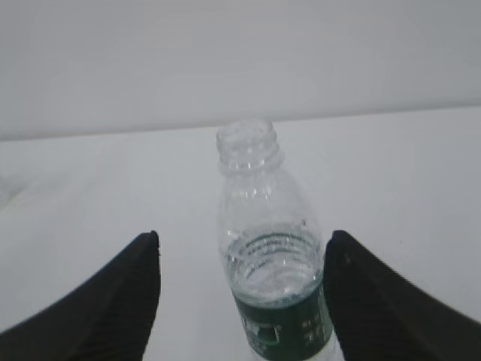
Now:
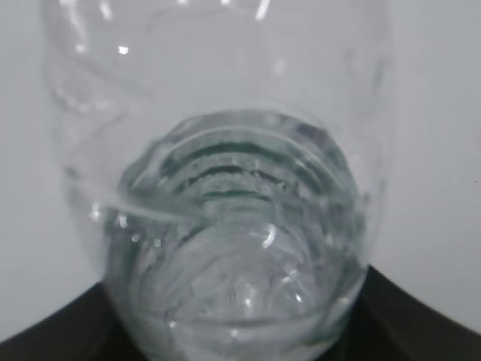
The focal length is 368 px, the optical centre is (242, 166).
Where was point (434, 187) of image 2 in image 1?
[377, 234]
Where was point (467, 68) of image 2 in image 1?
[394, 166]
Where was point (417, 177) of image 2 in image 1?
[368, 230]
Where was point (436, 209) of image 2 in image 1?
[378, 246]
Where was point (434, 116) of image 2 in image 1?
[376, 195]
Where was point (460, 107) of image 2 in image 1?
[390, 189]
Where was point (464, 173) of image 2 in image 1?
[393, 226]
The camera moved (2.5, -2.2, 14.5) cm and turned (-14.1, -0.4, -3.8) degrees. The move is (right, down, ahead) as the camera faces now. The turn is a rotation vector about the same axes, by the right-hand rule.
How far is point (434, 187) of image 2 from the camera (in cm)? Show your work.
Match in image 1: (377, 234)
Lens distortion: small
With the camera's turn undone = (377, 234) rotated by (14.1, 0.4, 3.8) degrees = (376, 151)
Parallax in x = 376 - 434 = -58 px
Pixels from centre = 376 - 242 = 134 px
Depth = (focal length · move right - pixels from centre · move ahead) / parallax = (368 · 2.5 - 134 · 14.5) / (-58) = (920 - 1943) / (-58) = -1023 / (-58) = 17.6 cm
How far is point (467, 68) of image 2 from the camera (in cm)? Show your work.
Match in image 1: (394, 166)
Lens distortion: small
With the camera's turn undone = (394, 166) rotated by (14.1, 0.4, 3.8) degrees = (404, 84)
Parallax in x = 404 - 467 = -63 px
Pixels from centre = 404 - 242 = 162 px
Depth = (focal length · move right - pixels from centre · move ahead) / parallax = (368 · 2.5 - 162 · 14.5) / (-63) = (920 - 2349) / (-63) = -1429 / (-63) = 22.7 cm
